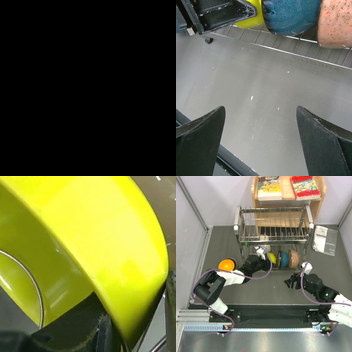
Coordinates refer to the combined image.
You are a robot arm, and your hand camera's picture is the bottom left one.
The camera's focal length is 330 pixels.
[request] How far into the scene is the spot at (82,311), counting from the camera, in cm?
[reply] Approx. 9.9 cm.
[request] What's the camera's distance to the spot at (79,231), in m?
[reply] Approx. 0.095 m.
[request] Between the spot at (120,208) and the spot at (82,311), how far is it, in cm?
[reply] Approx. 3.5 cm.
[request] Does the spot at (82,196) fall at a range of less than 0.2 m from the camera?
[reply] Yes.
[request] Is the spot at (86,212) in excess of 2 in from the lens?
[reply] Yes.
